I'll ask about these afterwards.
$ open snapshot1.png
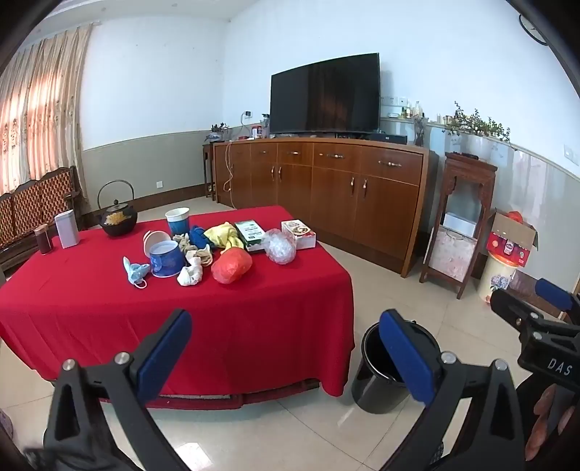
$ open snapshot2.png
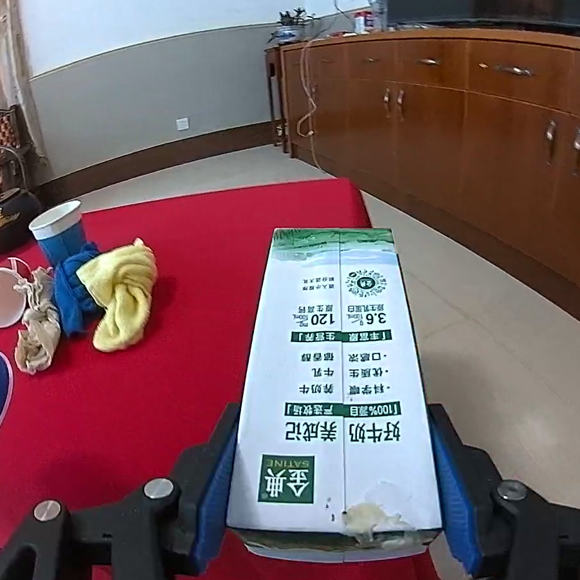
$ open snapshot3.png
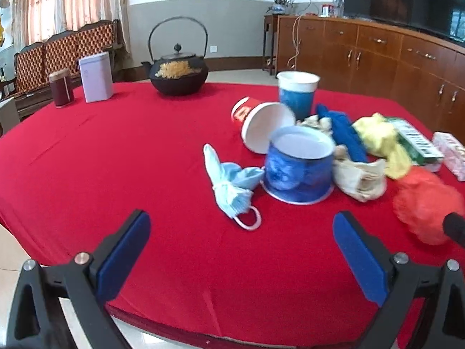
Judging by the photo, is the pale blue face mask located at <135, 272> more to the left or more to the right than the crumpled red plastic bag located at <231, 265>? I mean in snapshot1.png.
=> left
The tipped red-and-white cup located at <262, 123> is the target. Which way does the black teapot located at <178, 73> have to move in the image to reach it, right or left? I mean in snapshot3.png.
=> right
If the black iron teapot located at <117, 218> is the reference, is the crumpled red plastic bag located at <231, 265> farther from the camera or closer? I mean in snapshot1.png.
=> closer
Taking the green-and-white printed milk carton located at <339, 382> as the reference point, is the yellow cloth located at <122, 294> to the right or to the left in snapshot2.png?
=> left
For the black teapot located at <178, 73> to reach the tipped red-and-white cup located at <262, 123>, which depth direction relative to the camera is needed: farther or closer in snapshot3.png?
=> closer
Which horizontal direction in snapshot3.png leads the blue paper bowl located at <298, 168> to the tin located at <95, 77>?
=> left
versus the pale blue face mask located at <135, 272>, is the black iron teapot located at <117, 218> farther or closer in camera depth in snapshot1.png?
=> farther
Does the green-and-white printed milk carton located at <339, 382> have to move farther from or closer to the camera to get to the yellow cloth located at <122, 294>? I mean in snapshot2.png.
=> farther
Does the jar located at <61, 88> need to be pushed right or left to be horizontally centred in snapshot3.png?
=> right
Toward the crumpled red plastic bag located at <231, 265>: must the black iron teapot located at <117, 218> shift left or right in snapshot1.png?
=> right
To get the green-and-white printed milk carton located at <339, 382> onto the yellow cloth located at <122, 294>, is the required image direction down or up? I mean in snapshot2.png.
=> up
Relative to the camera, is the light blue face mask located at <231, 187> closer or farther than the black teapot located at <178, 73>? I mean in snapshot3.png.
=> closer
